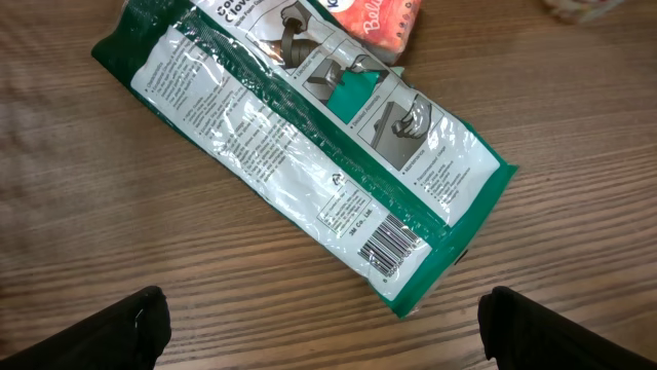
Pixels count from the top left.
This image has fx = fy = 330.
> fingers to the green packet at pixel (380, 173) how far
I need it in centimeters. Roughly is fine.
around 14 centimeters
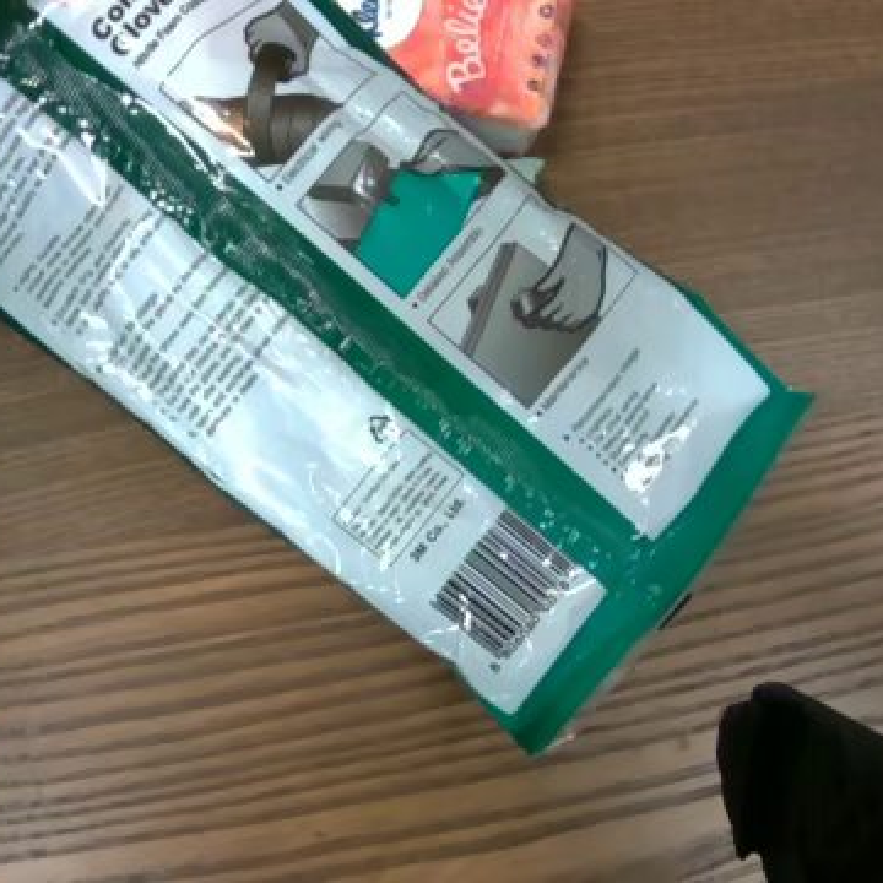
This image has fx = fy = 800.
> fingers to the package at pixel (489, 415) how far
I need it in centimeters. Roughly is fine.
around 14 centimeters
